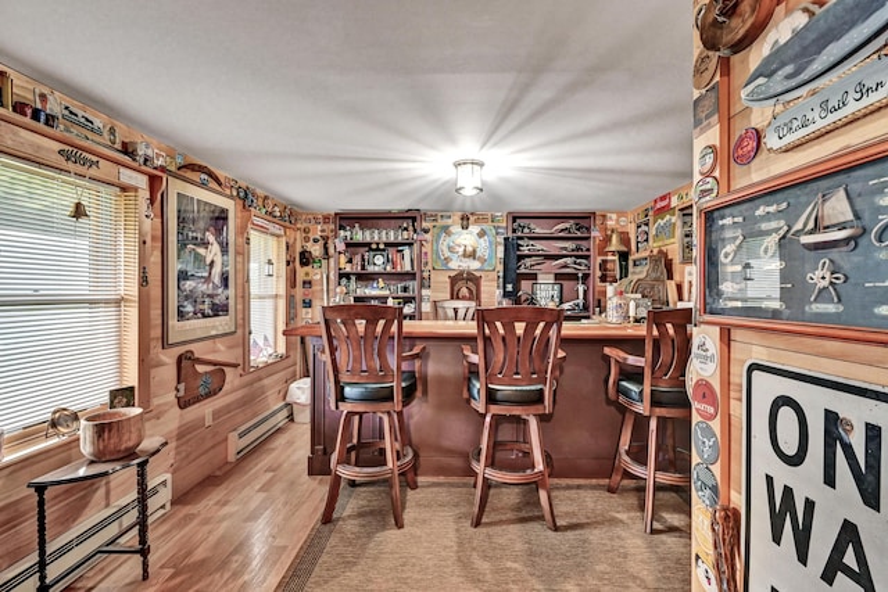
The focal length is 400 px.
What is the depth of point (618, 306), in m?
3.197
